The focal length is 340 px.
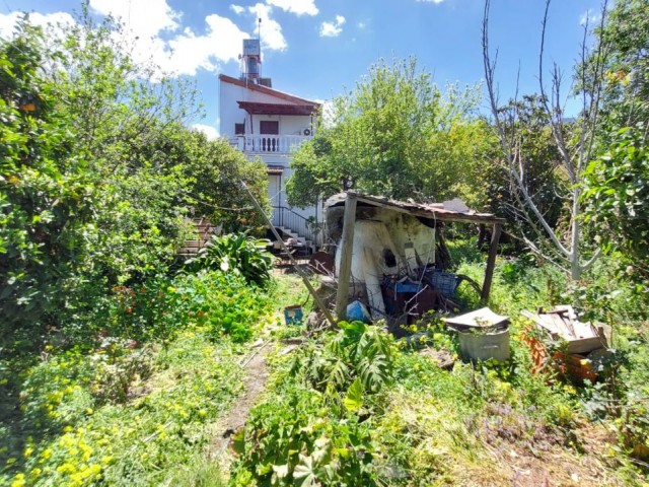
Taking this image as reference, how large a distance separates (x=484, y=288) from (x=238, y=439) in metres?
6.37

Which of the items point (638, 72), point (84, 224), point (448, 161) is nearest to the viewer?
point (84, 224)

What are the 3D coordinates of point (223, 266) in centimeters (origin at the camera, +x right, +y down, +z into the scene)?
(-247, 56, 823)

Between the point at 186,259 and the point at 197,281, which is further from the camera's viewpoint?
the point at 186,259

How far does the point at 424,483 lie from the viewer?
2.59m

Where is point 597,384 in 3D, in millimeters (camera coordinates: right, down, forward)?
(2748, 1412, 3383)

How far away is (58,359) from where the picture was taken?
3.91 meters

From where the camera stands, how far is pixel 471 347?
4414 millimetres

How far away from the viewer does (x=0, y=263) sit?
2.90m

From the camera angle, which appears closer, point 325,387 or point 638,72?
point 325,387

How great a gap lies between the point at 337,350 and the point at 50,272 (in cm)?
307

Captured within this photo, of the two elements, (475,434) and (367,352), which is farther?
(367,352)

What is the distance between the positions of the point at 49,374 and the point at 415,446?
12.3 feet

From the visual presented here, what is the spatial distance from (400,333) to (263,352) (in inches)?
96.3

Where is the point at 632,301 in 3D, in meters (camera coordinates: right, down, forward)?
(4.42, 0.84, 4.83)

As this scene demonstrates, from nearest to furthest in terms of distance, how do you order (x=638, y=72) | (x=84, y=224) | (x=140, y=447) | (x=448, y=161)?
(x=140, y=447), (x=84, y=224), (x=638, y=72), (x=448, y=161)

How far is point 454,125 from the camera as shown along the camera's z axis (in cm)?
1181

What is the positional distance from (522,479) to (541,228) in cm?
1060

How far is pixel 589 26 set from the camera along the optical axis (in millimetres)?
5141

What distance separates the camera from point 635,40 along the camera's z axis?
26.1 ft

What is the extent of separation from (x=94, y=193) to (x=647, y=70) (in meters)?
8.51

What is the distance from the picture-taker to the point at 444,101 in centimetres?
1214

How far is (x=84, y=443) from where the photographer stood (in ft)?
9.02
